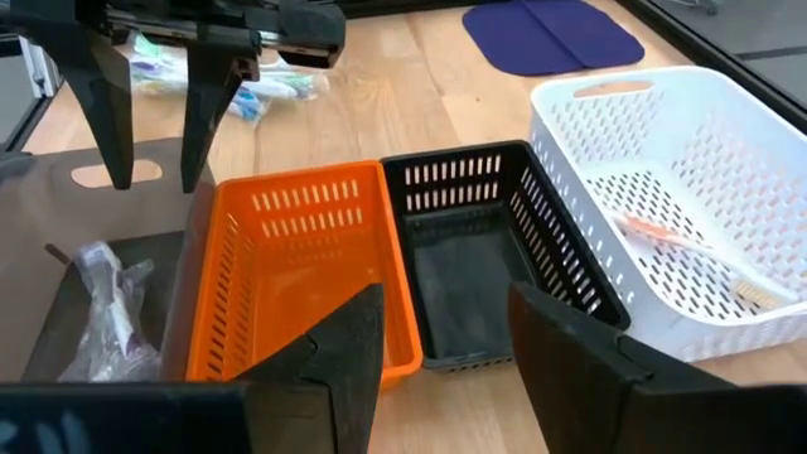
1. If a tool sits on the right side of the toothbrush @ (754, 285) in the camera's view and pushes it sideways, will the toothbrush @ (754, 285) move away from the gripper?
no
2. Which side should I shove the toothbrush @ (754, 285) from, right or left, so it slides out of the frame across the closer side edge?
left
